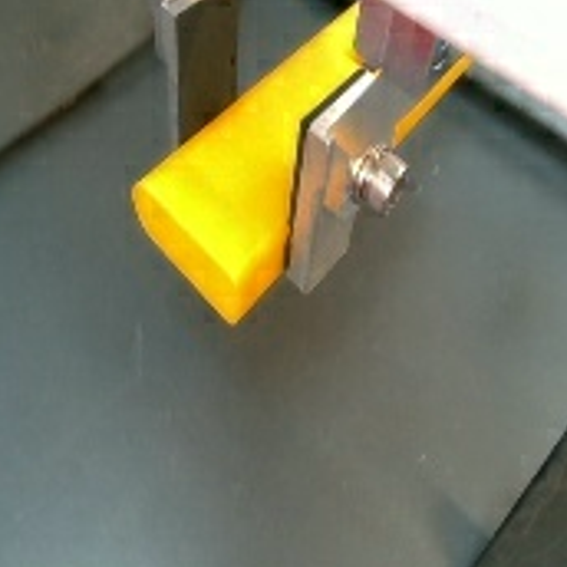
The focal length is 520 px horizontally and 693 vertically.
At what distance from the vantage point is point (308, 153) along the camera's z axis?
0.119 m

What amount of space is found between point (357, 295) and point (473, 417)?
0.051 metres

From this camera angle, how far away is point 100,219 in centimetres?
20.2

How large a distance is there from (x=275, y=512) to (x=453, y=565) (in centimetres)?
5.4

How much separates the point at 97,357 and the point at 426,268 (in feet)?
0.421

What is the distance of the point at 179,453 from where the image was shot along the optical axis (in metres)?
0.163

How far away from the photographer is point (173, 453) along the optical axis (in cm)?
16.3

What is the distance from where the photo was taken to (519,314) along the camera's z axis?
0.674 feet

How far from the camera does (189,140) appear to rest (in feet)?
0.521

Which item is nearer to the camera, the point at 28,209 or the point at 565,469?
the point at 565,469

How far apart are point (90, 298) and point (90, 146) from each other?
0.202 ft

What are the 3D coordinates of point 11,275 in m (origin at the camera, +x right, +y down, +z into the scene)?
(-0.103, -0.002, 0.185)

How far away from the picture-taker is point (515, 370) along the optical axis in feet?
0.636

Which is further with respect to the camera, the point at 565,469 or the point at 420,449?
the point at 420,449

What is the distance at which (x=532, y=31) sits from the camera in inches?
2.60

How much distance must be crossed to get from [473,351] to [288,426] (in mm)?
73

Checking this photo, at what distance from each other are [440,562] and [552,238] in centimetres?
11.9

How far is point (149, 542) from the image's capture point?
0.490 ft

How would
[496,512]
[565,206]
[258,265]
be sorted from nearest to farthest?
[258,265] → [496,512] → [565,206]

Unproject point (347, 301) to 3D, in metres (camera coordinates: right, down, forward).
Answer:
(0.024, 0.005, 0.199)

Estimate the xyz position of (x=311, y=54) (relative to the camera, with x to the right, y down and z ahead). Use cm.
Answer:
(0.9, -5.9, 18.1)

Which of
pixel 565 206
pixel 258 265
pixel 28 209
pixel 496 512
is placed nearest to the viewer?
pixel 258 265

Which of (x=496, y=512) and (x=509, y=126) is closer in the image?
(x=496, y=512)
